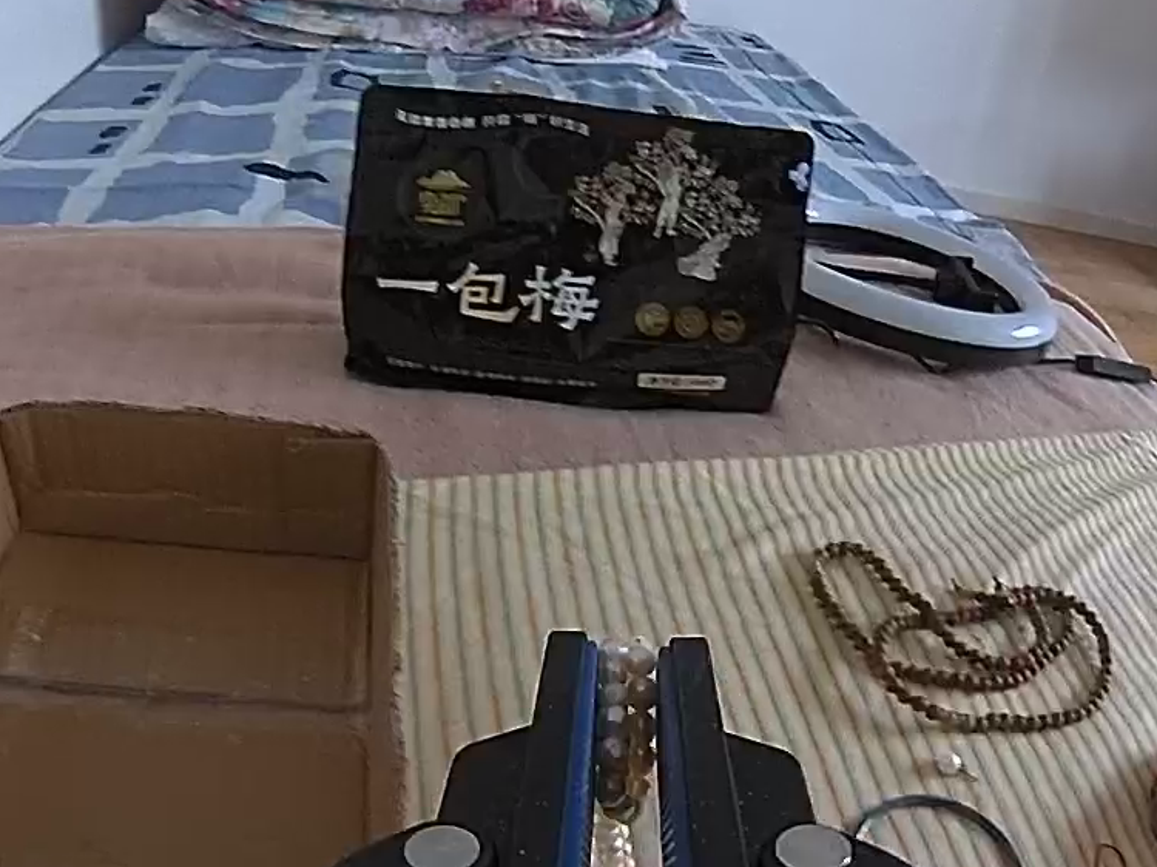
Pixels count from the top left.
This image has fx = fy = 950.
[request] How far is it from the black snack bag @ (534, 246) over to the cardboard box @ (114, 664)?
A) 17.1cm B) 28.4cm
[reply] B) 28.4cm
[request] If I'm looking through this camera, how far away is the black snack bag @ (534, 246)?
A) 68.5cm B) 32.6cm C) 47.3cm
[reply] C) 47.3cm
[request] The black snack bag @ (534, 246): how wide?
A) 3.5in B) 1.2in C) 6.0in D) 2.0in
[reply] C) 6.0in
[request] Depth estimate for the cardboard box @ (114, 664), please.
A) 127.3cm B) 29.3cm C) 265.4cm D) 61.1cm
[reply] B) 29.3cm
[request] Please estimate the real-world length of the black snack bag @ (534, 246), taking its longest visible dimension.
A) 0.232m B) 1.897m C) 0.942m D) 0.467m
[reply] A) 0.232m
